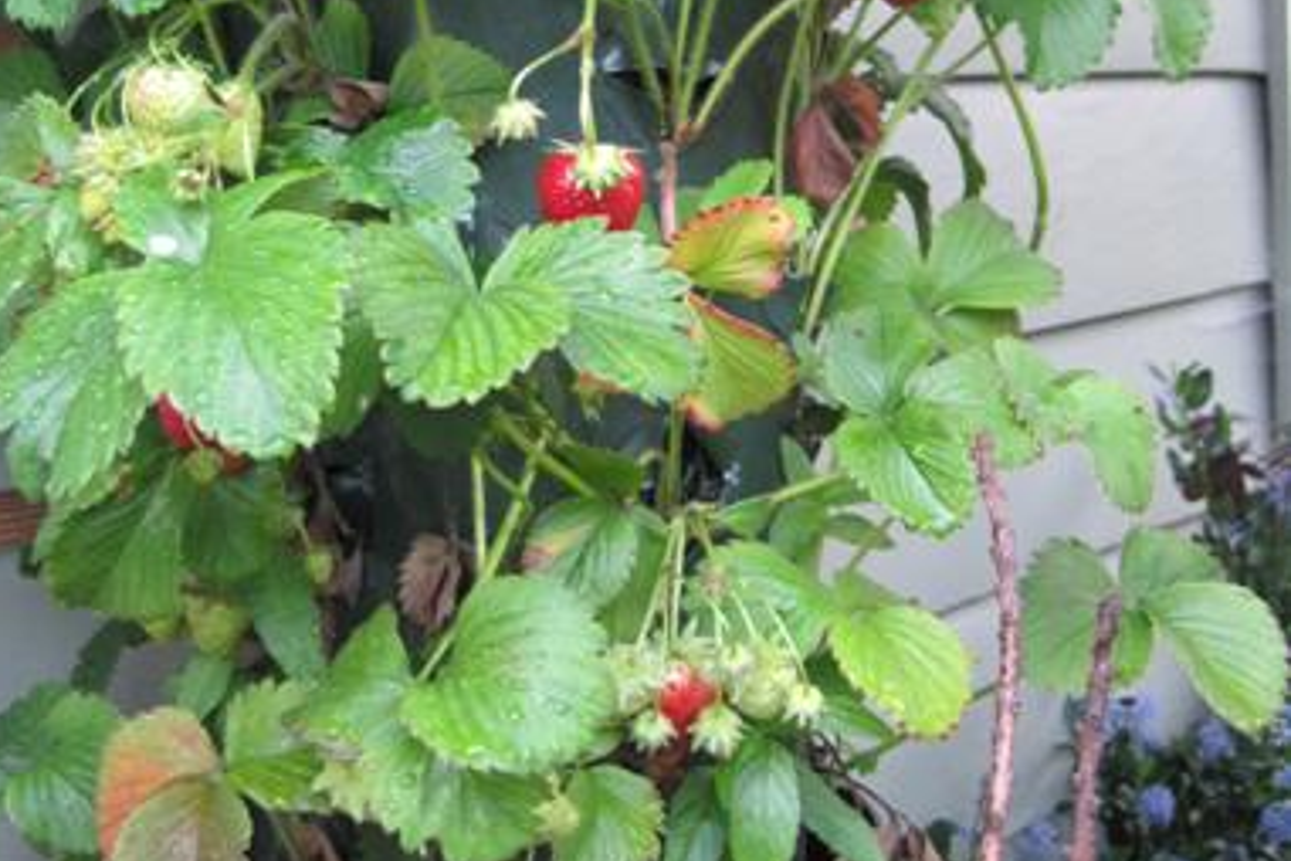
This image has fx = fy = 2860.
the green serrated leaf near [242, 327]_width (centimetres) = 7.9
